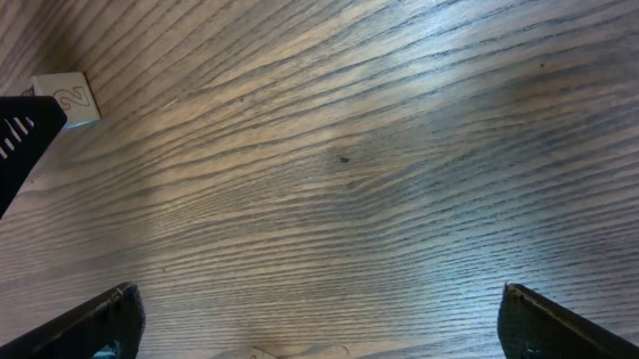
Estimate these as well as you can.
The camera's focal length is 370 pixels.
Distance from point (411, 15) to point (300, 154)? Use cm. Number only.
Answer:
8.1
Distance of point (466, 176) from the lens? Use cm. Number only.
Answer:
15.8
Which one is closer to the lens, point (131, 207) or point (362, 49), in this image?
Answer:
point (362, 49)
From where the camera sits, does point (300, 154) lie nearer than point (411, 15)? Reply YES or NO.
Answer:
NO
Length of the straight line joining point (466, 176) and point (362, 49)? Use cm. Number only.
Answer:
7.0
What is the depth value of point (450, 299)? Use cm. Number only.
Answer:
18.0
i need the depth for point (168, 140)
Use cm. Number only.
Answer:
21.7
